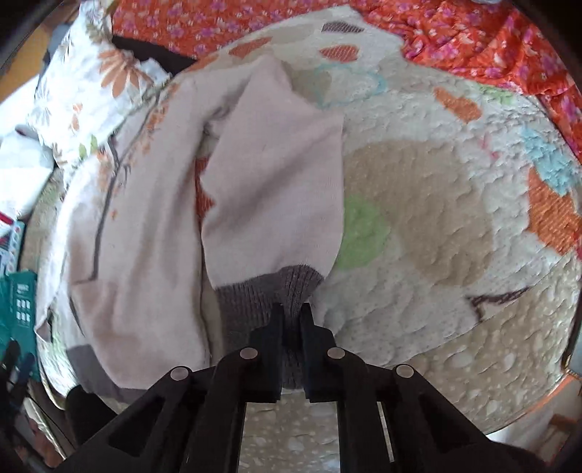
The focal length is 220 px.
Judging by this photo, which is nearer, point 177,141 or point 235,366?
point 235,366

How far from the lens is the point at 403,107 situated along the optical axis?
0.16 meters

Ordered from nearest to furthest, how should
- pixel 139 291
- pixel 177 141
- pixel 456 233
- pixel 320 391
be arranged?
pixel 320 391
pixel 456 233
pixel 139 291
pixel 177 141

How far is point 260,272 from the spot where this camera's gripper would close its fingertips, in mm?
30

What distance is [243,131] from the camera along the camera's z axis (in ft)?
0.55

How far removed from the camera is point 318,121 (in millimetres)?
158

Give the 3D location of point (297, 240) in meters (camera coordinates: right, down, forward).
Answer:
(0.006, -0.006, 0.133)

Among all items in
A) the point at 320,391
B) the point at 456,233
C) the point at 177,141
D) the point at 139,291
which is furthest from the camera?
the point at 177,141

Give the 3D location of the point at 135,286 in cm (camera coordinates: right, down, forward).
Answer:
(-13.7, 3.2, 16.6)

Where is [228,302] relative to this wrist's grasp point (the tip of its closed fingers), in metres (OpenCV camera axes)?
(-0.039, -0.004, 0.007)

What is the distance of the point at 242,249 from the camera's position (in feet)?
0.47

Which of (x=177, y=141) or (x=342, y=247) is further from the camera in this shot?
(x=177, y=141)

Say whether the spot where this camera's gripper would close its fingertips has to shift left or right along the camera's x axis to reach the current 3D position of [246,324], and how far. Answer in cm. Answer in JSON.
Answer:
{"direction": "left", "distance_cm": 2.6}

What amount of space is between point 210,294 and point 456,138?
235mm

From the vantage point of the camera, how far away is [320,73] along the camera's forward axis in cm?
20.7

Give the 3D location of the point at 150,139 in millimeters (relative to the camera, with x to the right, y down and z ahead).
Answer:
(-186, -151, 235)

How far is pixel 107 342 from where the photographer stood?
15.0 centimetres

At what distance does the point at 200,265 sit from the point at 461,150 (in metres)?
0.23

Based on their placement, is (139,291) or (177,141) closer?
(139,291)

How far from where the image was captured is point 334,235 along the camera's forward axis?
128mm

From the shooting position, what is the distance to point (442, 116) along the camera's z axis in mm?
142

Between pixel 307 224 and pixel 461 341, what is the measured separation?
0.12 meters

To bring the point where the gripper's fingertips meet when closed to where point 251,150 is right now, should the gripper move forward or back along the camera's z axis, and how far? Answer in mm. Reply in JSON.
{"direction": "forward", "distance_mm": 32}

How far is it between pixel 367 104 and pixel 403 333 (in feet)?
0.65

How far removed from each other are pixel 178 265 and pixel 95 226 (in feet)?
0.72

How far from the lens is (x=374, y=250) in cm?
12.8

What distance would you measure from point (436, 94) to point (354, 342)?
24.9 centimetres
